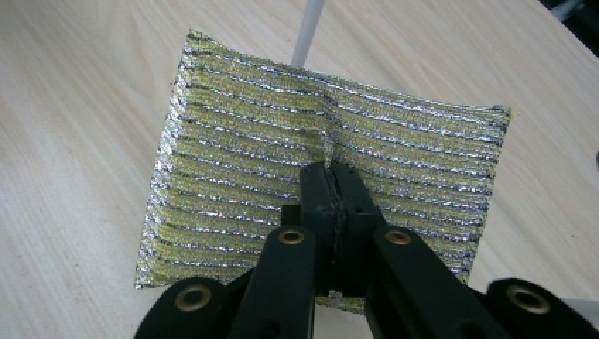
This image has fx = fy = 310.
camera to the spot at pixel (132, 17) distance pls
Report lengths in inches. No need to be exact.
9 inches

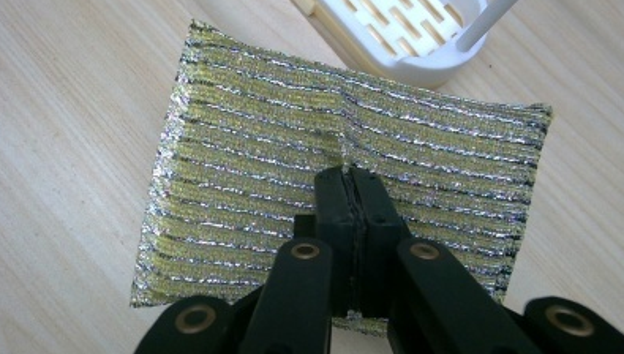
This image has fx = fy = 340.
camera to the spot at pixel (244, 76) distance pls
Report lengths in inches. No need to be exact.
5 inches

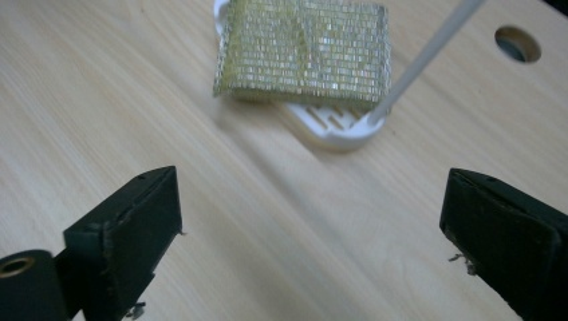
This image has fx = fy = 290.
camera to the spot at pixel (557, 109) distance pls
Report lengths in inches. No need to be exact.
11 inches

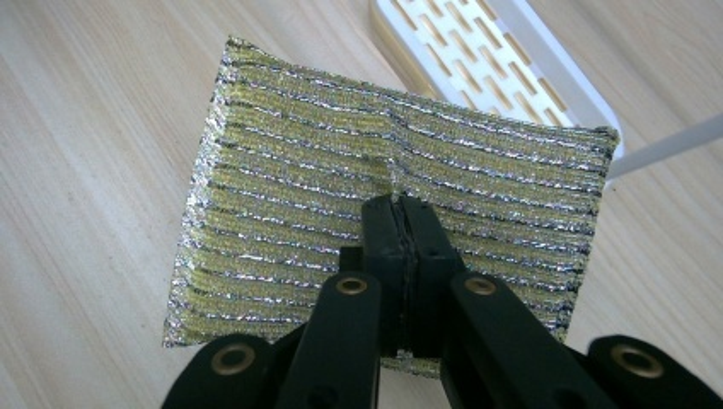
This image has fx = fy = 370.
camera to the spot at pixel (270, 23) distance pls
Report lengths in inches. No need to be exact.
8 inches

